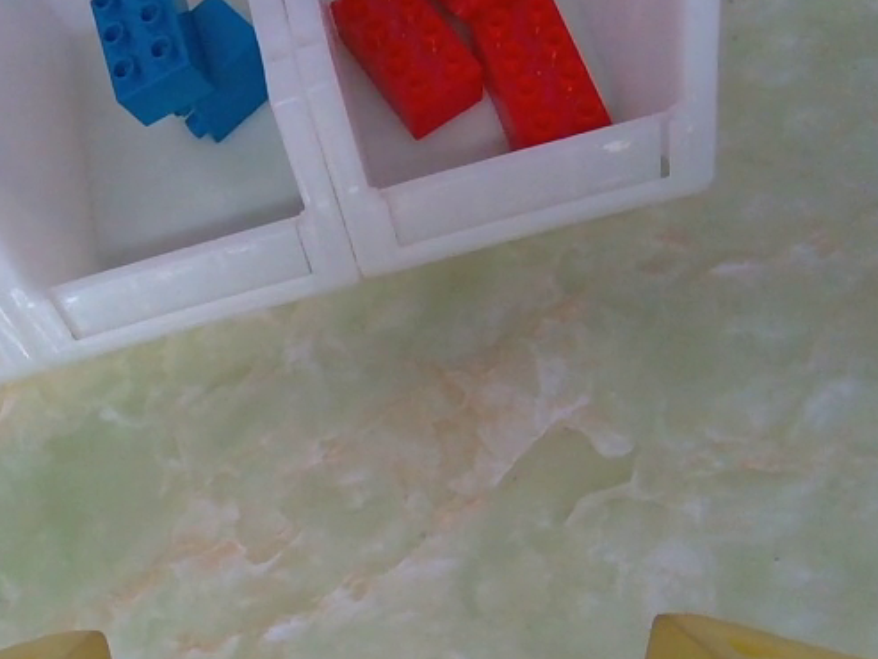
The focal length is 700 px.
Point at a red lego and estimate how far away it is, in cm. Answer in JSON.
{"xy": [417, 61], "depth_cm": 26.4}
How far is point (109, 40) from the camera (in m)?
0.26
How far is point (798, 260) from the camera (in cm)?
24.2
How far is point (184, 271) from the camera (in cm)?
23.8
